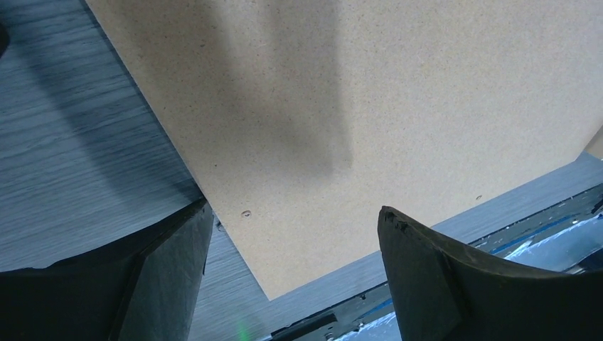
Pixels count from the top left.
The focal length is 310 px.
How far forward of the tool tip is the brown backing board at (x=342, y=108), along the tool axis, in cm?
Around 3.2 cm
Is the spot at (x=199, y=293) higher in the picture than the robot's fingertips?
No
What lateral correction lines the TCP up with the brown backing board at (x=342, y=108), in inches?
Right by 0.9 in
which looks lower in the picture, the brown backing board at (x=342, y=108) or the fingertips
The fingertips
